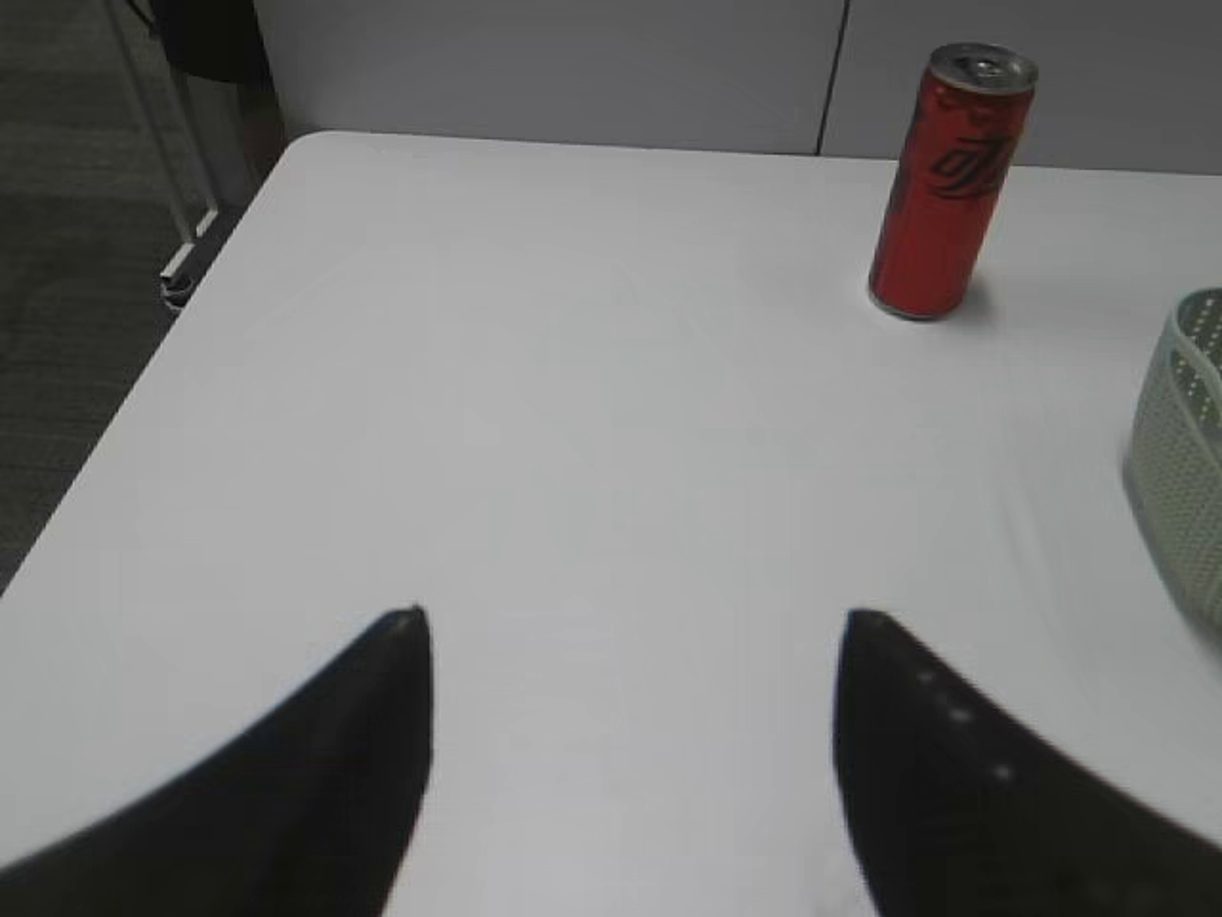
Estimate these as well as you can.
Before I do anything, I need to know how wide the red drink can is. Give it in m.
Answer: 0.052 m
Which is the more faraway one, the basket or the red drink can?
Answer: the red drink can
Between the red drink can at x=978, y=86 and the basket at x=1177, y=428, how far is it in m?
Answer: 0.185 m
